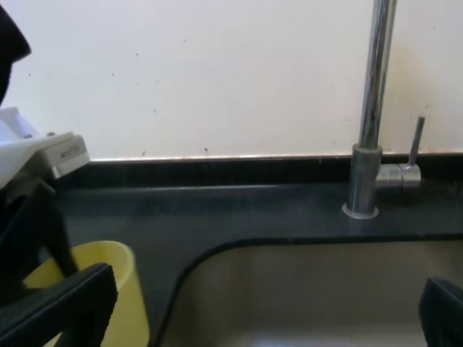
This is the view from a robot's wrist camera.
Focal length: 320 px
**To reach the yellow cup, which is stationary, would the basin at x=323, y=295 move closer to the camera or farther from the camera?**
closer

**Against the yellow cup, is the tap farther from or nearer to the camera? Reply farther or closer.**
farther

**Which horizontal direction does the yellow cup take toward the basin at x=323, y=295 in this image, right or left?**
right

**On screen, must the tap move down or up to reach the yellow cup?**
down

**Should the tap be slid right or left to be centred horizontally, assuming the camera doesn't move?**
left

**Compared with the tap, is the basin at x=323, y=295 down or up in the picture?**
down

